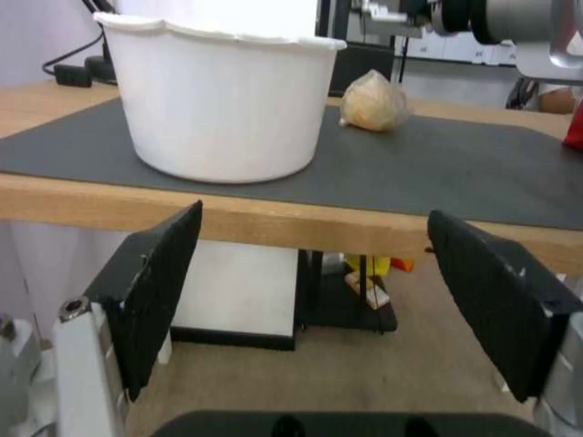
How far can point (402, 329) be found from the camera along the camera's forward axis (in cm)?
134.5

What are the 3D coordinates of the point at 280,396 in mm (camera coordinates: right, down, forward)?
(-37, 471, 1048)

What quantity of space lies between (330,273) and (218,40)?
132.6 cm

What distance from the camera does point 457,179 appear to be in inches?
13.13

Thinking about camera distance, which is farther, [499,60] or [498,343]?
[499,60]

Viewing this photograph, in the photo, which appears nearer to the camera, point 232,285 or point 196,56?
point 196,56

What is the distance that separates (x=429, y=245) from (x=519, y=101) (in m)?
2.398

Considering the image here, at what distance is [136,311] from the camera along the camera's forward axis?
0.084 metres

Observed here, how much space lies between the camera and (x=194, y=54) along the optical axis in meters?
0.212

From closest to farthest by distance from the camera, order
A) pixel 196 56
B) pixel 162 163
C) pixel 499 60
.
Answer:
pixel 196 56 → pixel 162 163 → pixel 499 60

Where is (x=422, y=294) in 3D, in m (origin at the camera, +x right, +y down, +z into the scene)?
(0.701, 0.295, 1.552)

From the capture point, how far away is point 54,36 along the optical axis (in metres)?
0.776

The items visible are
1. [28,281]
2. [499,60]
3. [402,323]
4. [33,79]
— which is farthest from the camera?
[499,60]

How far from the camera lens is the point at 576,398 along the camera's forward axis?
69 mm

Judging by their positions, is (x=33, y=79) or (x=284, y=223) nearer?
(x=284, y=223)

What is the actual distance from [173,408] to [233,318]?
1.015 feet

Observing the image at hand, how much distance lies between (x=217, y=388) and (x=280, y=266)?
39.7cm

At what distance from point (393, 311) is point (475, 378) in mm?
364

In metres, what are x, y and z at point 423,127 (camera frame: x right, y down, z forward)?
(0.236, -0.124, 0.520)

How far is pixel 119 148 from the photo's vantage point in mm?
314

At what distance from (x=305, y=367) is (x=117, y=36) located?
1082mm

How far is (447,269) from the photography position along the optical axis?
4.40 inches

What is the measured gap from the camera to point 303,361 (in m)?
1.169
